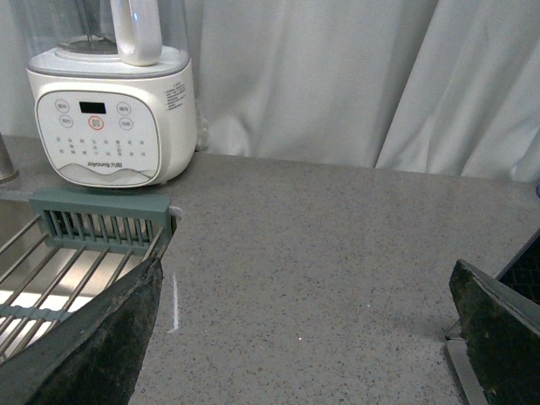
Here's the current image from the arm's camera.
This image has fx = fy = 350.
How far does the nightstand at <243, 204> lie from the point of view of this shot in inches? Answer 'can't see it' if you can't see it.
can't see it

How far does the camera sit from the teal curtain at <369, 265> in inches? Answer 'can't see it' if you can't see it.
can't see it

